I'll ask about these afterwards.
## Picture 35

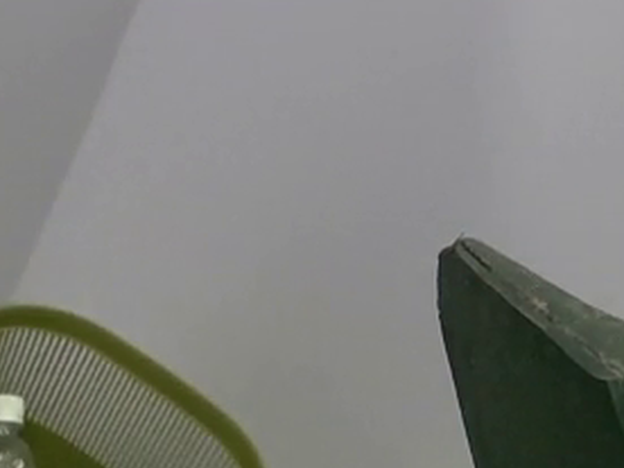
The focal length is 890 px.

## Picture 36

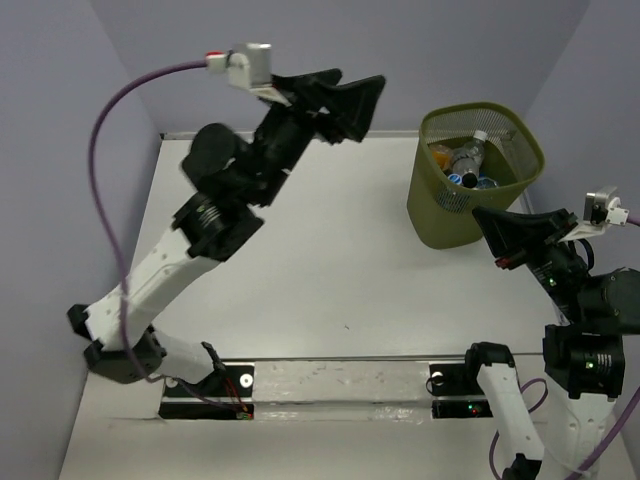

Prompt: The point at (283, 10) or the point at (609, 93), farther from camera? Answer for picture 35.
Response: point at (283, 10)

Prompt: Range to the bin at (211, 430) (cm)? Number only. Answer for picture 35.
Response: 67.2

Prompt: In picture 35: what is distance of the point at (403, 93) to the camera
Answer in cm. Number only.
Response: 74.3

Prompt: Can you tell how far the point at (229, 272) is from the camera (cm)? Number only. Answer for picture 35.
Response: 84.9

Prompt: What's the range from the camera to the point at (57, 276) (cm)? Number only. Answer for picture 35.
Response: 95.6

